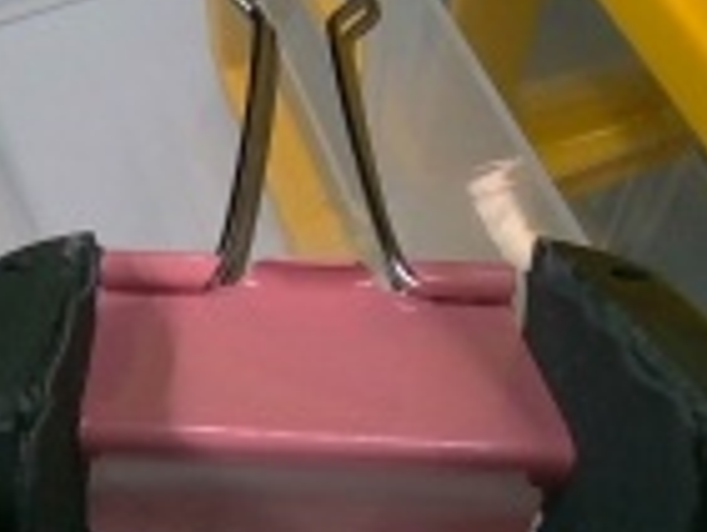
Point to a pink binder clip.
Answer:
(313, 393)

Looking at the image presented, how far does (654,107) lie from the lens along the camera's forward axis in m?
0.24

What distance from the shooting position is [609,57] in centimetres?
23.3

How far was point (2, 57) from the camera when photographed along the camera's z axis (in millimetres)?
156

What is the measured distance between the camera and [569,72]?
0.23m

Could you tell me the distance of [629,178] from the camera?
24.9 cm
